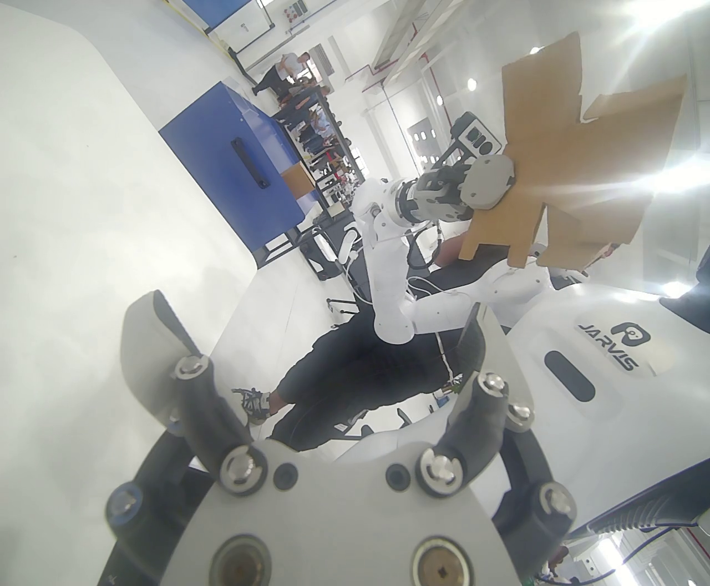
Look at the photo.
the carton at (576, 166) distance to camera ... 21.4 centimeters
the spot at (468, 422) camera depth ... 7.0 centimeters
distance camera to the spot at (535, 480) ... 6.8 centimeters
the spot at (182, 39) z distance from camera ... 300.7 centimeters
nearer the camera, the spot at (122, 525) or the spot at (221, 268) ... the spot at (122, 525)
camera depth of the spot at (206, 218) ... 57.5 centimeters
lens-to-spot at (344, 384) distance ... 96.7 centimeters
